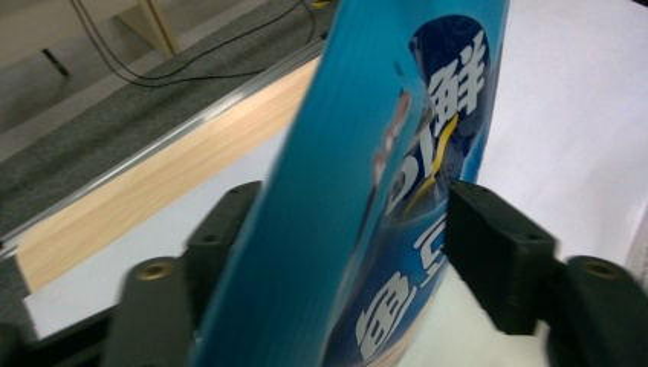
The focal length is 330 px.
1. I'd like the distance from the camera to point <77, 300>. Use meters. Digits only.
0.270
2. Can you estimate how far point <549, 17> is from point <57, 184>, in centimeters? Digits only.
132.5
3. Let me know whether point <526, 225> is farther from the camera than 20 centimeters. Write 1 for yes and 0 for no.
0
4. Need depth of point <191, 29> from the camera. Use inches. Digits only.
56.0
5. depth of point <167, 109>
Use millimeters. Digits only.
1200
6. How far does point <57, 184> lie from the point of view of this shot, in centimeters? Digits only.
104.7
